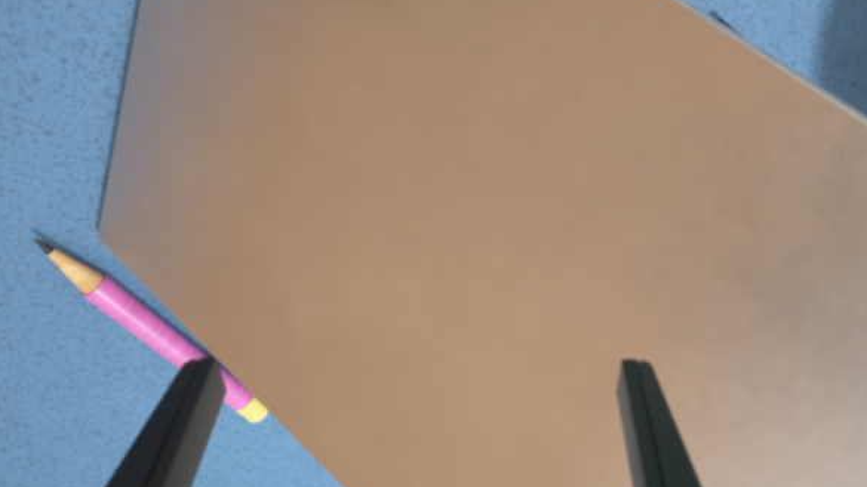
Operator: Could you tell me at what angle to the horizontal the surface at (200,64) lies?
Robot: Around 49°.
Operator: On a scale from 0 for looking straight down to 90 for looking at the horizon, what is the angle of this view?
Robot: Around 38°.
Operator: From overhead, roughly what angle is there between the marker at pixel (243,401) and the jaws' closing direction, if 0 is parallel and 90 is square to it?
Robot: Around 64°.
